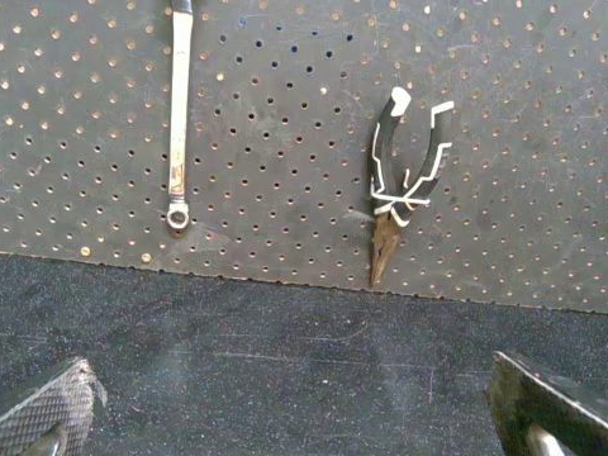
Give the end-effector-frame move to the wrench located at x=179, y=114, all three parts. 93 mm to the left, 12 mm up and 244 mm forward to reach the wrench located at x=179, y=114.
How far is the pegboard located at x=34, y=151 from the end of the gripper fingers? Roughly 314 mm.
